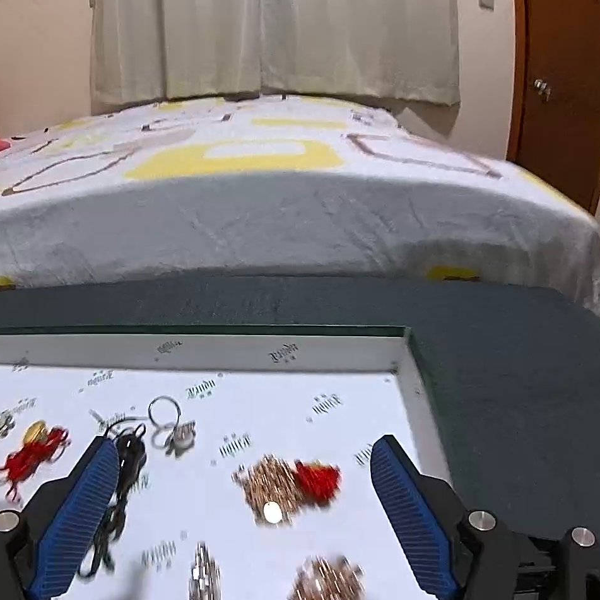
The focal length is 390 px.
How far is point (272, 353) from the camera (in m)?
0.24
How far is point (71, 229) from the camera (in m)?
0.41
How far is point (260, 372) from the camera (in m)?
0.25
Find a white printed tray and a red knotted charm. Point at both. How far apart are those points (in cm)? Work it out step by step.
White printed tray: at (289, 394), depth ≈ 23.3 cm
Red knotted charm: at (317, 479), depth ≈ 17.4 cm
Difference in the image plane ≈ 3.5 cm
Depth difference = 23.3 - 17.4 = 5.9 cm
Distance = √(difference in the image plane² + depth difference²) = √(3.5² + 5.9²) = 6.9 cm
